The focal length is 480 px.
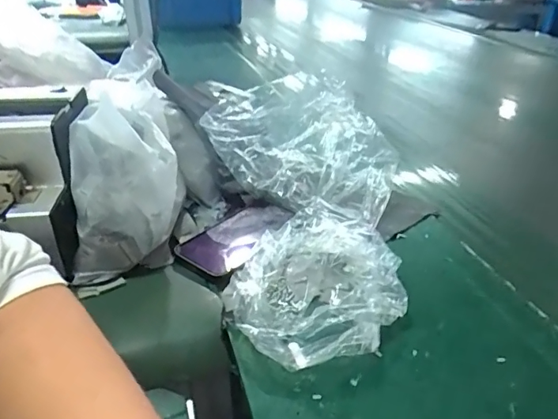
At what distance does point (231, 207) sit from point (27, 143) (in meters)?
0.24

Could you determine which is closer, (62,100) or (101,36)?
(62,100)

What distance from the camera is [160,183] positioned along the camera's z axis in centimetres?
49.6

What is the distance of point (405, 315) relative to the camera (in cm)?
43.8

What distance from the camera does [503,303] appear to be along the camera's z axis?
0.47m

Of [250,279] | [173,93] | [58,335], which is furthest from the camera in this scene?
[173,93]

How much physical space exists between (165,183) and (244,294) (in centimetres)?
14.5

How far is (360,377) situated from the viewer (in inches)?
15.22

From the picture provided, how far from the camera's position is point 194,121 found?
62.9cm

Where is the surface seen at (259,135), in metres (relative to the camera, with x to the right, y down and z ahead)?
(-0.026, -0.101, 0.657)

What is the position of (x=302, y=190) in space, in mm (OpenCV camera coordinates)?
(29, -24, 608)

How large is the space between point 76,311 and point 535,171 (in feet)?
3.95

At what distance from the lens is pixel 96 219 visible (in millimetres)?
462

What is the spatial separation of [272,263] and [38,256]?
20.8 centimetres

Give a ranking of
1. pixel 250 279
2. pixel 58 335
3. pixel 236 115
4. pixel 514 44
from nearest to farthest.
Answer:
pixel 58 335, pixel 250 279, pixel 236 115, pixel 514 44

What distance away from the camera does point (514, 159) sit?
1.23m

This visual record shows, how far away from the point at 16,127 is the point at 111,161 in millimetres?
101

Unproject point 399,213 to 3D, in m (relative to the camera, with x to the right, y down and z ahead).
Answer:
(0.155, 0.006, 0.621)

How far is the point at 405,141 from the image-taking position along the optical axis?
0.99 metres

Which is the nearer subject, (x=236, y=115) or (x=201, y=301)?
(x=201, y=301)

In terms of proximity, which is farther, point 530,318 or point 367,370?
point 530,318

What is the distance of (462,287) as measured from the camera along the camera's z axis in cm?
49.2

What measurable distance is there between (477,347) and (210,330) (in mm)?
237
